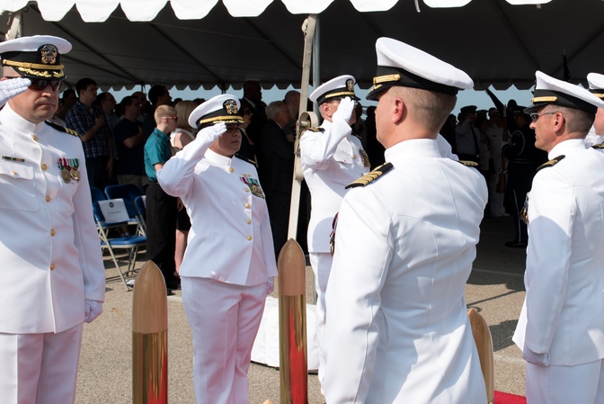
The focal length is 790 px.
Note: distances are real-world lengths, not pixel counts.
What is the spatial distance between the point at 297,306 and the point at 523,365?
1.97 meters

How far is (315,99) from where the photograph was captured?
584cm

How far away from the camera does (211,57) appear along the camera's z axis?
14.8m

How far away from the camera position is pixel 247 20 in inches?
483

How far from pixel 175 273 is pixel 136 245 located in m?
0.60

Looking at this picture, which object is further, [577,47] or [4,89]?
[577,47]

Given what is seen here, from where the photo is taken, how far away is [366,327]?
1958 millimetres

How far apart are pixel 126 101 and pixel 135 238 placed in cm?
340

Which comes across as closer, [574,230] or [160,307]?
[574,230]

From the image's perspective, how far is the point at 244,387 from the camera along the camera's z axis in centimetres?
409

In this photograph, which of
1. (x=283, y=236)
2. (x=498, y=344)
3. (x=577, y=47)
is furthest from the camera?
(x=577, y=47)

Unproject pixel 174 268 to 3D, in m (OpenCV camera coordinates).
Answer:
(-1.33, 0.70, 8.32)

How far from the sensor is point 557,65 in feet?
42.8

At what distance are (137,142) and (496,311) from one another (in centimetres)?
572

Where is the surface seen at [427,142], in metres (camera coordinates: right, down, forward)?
(0.34, -0.16, 2.13)

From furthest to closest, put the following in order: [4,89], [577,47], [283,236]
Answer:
[577,47] > [283,236] > [4,89]

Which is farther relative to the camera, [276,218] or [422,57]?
[276,218]

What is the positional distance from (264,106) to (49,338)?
7.63 meters

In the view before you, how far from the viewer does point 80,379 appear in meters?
5.27

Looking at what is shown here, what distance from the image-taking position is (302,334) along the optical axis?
450cm

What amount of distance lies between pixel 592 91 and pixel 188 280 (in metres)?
2.25

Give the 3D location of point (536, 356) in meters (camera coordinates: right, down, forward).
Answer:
(0.89, 0.59, 2.94)

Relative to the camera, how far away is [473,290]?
26.4ft
